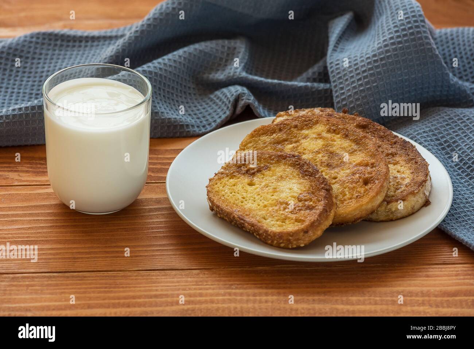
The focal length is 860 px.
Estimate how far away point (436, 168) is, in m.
0.696
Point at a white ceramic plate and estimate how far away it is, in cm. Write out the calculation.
Pixel: (232, 236)
Edge pixels: (166, 184), (434, 227)
Apparent size = sqrt((434 - 166)^2 + (227 - 184)^2) = 271 px
Physical size: about 20.2 cm
Depth = focal length * physical size / apparent size = 860 * 20.2 / 271 = 64.1 cm
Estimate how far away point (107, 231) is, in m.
0.649
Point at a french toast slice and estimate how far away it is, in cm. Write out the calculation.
Pixel: (396, 159)
Edge pixels: (313, 108), (428, 203)
Apparent size = sqrt((428 - 313)^2 + (203 - 108)^2) = 149 px
Physical size: about 11.7 cm
Depth = focal length * physical size / apparent size = 860 * 11.7 / 149 = 67.5 cm
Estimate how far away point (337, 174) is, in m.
0.655
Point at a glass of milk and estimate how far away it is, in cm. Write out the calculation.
Pixel: (96, 136)
Edge pixels: (95, 63), (98, 213)
Apparent size = sqrt((98 - 95)^2 + (213 - 63)^2) = 150 px
Physical size: about 11.0 cm
Depth = focal length * physical size / apparent size = 860 * 11.0 / 150 = 63.1 cm
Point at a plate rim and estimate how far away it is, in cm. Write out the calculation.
Pixel: (300, 256)
Edge pixels: (170, 202), (437, 223)
Apparent size = sqrt((437 - 170)^2 + (223 - 202)^2) = 268 px
Physical size: about 18.9 cm
Depth = focal length * physical size / apparent size = 860 * 18.9 / 268 = 60.6 cm
